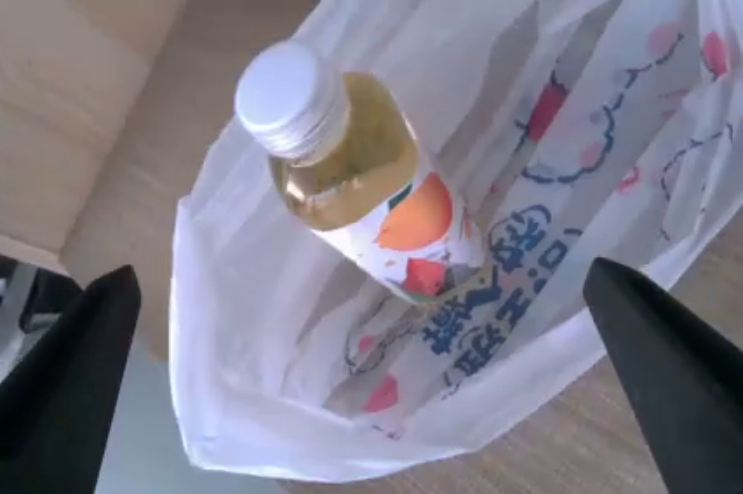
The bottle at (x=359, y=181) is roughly 6 cm across.
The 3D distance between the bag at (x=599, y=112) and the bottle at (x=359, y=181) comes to 18 cm.
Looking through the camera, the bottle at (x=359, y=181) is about 23 cm away.
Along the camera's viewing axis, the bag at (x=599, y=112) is 32 cm out.
